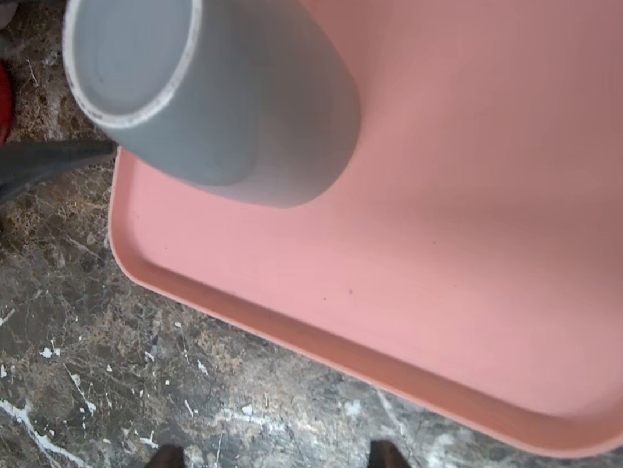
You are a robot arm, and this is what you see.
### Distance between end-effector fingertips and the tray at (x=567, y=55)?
Approx. 170mm.

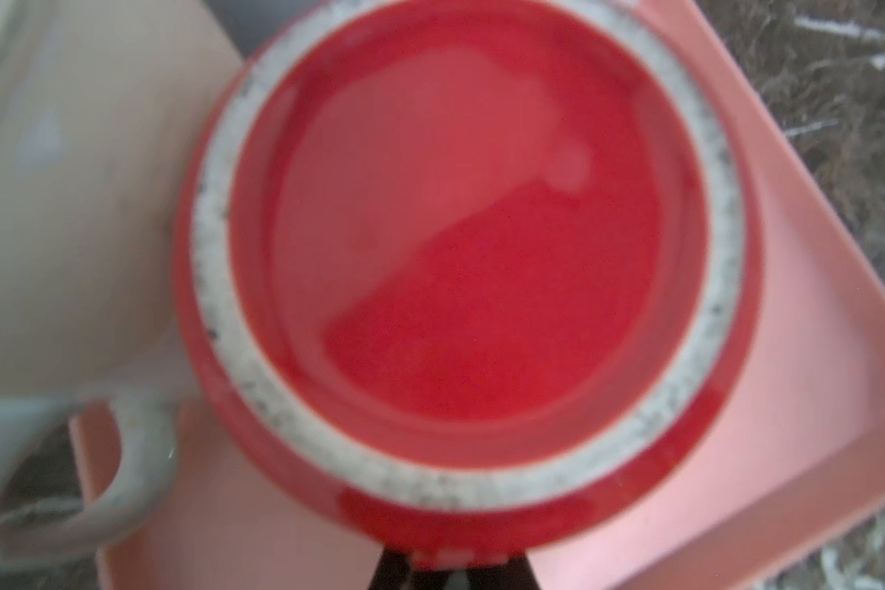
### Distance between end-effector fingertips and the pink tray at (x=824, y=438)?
Approx. 138mm.

